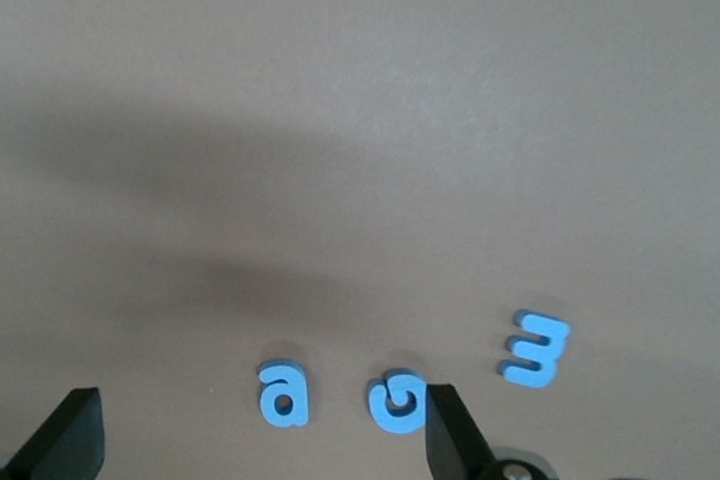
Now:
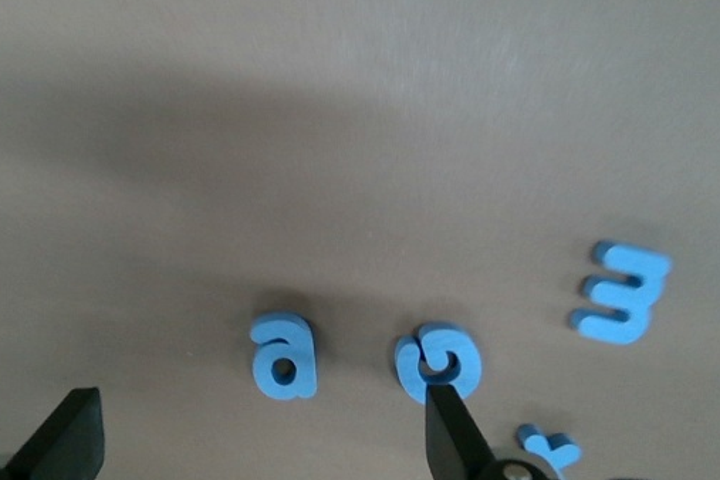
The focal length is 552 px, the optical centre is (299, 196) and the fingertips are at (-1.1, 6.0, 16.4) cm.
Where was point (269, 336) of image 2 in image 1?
[273, 377]
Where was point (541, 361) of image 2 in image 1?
[478, 399]
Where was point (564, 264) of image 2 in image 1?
[494, 326]
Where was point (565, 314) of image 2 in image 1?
[495, 364]
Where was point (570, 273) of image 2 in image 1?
[498, 333]
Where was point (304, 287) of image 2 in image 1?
[299, 337]
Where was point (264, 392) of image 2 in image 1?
[268, 420]
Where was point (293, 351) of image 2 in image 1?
[291, 389]
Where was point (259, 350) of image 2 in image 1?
[265, 387]
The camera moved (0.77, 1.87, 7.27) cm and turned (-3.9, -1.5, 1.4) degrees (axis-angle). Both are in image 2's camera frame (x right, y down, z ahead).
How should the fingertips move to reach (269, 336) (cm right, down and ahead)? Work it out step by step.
Same point in image 1: (273, 377)
Lens distortion: small
Without the rotation = (273, 377) rotated by (3.9, 1.5, -1.4) degrees = (292, 337)
Parallax in x = 292 - 269 = 23 px
Pixels from centre = 292 - 299 = -7 px
Depth = (focal length × move right - pixels from centre × move ahead) / parallax = (552 × 0.77 - (-7) × 7.27) / 23 = (425.04 - (-50.89)) / 23 = 475.93 / 23 = 20.7 cm
Right of the camera = (x - centre x) × depth / focal length = (269 - 299) × 20.7 / 552 = -1.1 cm
Down from the camera = (y - centre y) × depth / focal length = (336 - 196) × 20.7 / 552 = 5.2 cm
Offset = (right, down, depth) - fingertips = (-1.1, 5.2, 20.7) - (-1.1, 6.0, 16.4) = (0.0, -0.8, 4.3) cm
If I closed now, would that point be between the fingertips? no
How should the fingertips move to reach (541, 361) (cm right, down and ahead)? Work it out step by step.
Same point in image 1: (478, 399)
Lens distortion: small
Without the rotation = (478, 399) rotated by (3.9, 1.5, -1.4) degrees = (494, 354)
Parallax in x = 494 - 541 = -47 px
Pixels from centre = 494 - 299 = 195 px
Depth = (focal length × move right - pixels from centre × move ahead) / parallax = (552 × 0.77 - 195 × 7.27) / (-47) = (425.04 - 1417.65) / (-47) = -992.61 / (-47) = 21.1 cm
Right of the camera = (x - centre x) × depth / focal length = (541 - 299) × 21.1 / 552 = 9.3 cm
Down from the camera = (y - centre y) × depth / focal length = (361 - 196) × 21.1 / 552 = 6.3 cm
Offset = (right, down, depth) - fingertips = (9.3, 6.3, 21.1) - (-1.1, 6.0, 16.4) = (10.4, 0.3, 4.7) cm
If I closed now, would that point be between the fingertips? no
